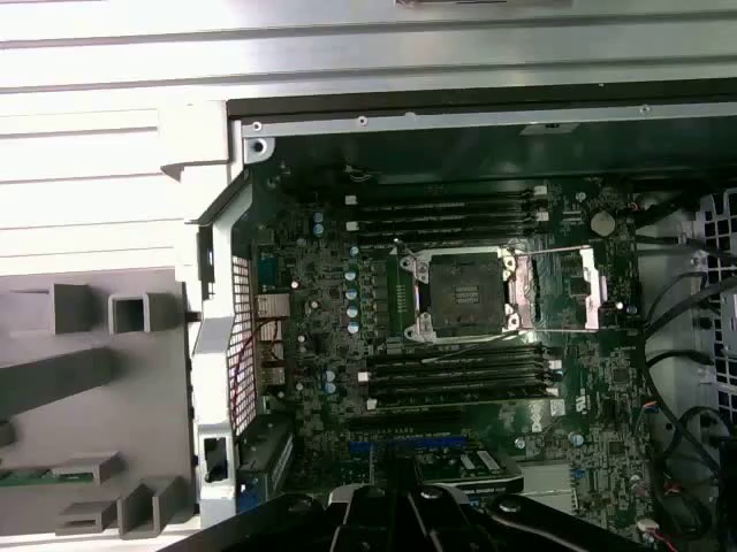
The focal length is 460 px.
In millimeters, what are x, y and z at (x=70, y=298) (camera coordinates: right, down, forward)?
(-230, 13, 351)

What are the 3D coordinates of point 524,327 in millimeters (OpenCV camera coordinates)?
(123, 35, 357)

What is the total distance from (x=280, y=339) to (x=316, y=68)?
0.229 metres

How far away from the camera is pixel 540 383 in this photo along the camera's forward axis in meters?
0.355

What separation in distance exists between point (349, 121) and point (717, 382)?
0.373 metres

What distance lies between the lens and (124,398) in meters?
0.371

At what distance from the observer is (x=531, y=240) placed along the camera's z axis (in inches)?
14.44

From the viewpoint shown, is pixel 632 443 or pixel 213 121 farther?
pixel 632 443

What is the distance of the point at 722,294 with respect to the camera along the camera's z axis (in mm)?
341

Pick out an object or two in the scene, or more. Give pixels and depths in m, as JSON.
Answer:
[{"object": "motherboard", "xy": [346, 380], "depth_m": 0.361}, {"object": "cpu socket", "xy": [463, 297], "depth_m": 0.363}]

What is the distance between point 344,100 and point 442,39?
0.221 metres

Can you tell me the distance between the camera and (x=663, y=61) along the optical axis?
384 mm

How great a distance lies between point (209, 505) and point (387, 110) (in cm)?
20.2

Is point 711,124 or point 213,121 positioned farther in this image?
point 711,124

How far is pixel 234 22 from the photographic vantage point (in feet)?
1.259

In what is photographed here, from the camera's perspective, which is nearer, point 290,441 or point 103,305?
point 290,441

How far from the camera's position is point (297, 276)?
0.362m

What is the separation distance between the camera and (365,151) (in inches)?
10.28
